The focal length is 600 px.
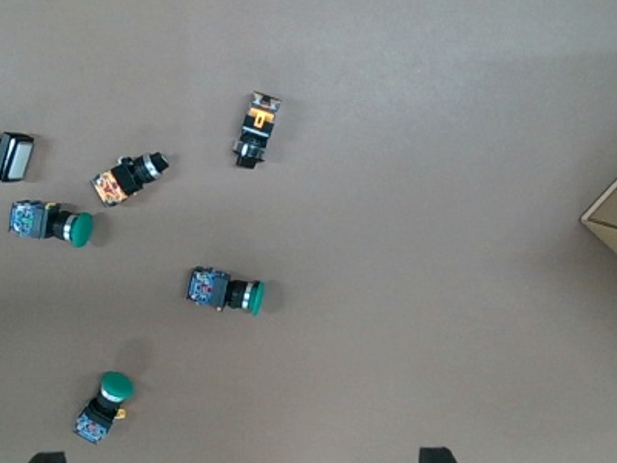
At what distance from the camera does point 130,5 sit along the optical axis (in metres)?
0.601

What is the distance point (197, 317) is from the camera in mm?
660

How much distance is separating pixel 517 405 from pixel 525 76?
1.202 feet

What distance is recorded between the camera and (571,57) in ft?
2.043

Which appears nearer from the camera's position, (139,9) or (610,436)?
(139,9)

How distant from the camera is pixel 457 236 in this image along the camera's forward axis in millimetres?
652

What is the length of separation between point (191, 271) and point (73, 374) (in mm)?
187

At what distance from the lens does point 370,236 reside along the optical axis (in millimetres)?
649

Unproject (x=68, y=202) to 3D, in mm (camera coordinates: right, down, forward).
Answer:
(-260, -32, 633)

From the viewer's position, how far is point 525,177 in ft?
2.109

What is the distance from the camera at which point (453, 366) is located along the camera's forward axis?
26.70 inches

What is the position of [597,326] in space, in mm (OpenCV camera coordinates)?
(323, 107, 675)

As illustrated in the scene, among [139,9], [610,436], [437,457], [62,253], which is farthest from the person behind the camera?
[610,436]

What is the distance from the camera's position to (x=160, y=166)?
24.06 inches

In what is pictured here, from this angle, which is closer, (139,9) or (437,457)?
(437,457)

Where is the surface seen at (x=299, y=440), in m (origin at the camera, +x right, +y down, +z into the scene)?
(-0.011, 0.244, 0.690)

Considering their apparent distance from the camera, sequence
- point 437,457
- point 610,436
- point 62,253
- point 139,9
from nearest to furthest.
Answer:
point 437,457 < point 139,9 < point 62,253 < point 610,436

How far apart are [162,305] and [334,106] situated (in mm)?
286

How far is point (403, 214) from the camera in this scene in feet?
2.120

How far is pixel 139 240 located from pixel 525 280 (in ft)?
1.397

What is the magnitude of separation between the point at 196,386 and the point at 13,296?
0.753 feet

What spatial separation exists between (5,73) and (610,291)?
692 millimetres

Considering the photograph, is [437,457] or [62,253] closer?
[437,457]
